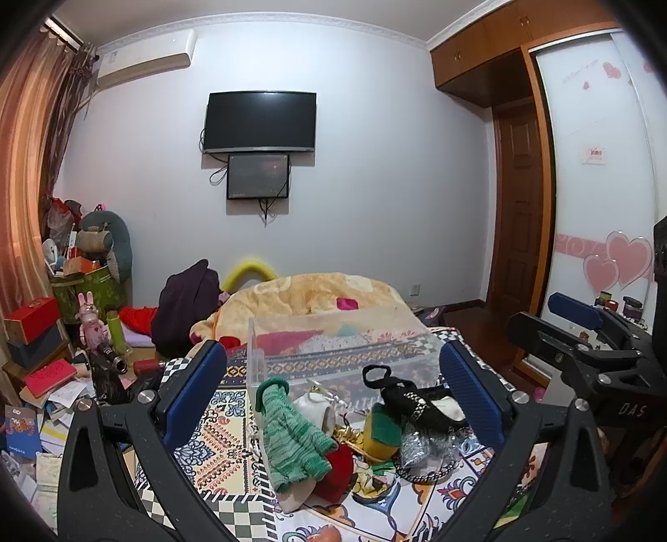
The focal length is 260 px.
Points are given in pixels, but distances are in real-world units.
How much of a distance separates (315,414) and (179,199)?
1672 millimetres

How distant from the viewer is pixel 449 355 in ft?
0.327

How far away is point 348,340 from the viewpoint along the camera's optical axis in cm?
43.5

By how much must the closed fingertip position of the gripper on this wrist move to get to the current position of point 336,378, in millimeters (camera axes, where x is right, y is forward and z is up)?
(2, 129, -83)

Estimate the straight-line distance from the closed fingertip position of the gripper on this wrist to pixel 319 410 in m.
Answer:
0.131

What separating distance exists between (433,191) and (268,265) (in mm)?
1405

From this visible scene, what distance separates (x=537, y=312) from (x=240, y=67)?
2.471 meters

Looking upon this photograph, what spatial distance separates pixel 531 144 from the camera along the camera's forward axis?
1.480m

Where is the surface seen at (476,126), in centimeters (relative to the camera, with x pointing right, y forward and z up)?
(137.4, 190.7, 138.3)

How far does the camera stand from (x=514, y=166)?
5.705 feet

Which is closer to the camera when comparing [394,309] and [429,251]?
[394,309]

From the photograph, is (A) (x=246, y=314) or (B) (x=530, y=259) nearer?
(A) (x=246, y=314)

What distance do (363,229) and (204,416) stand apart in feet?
5.485

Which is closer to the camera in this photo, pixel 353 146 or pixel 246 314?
pixel 246 314

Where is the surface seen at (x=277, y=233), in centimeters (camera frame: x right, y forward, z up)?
(-37.6, 165.9, 24.0)

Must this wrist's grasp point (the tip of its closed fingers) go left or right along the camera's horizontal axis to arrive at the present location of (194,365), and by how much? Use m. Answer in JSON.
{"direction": "left", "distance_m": 0.054}

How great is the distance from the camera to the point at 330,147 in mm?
1620

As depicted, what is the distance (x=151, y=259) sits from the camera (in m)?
1.435

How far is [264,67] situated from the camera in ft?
4.406

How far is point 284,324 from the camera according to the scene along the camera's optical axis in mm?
395

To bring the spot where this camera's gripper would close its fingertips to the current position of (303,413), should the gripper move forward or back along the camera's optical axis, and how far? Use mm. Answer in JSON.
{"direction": "forward", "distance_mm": 91}

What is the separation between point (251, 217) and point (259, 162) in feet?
1.199

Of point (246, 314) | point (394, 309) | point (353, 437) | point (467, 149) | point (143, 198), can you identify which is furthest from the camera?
point (467, 149)

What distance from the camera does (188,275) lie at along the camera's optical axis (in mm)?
956

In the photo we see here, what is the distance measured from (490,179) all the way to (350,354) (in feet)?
7.991

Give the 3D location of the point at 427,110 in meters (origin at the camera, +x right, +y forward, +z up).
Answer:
(0.784, 1.742, 1.333)

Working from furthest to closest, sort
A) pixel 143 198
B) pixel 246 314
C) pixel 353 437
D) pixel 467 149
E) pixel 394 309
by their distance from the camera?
1. pixel 467 149
2. pixel 143 198
3. pixel 246 314
4. pixel 394 309
5. pixel 353 437
